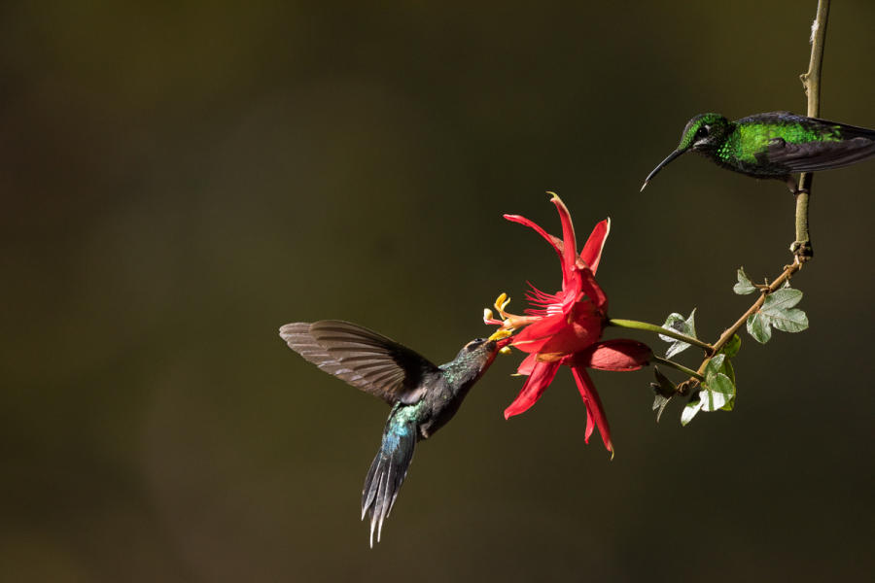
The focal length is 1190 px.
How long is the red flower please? approx. 8.5 centimetres
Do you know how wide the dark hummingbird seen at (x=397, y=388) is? approx. 8.6 centimetres
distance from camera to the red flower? approx. 40.2 centimetres
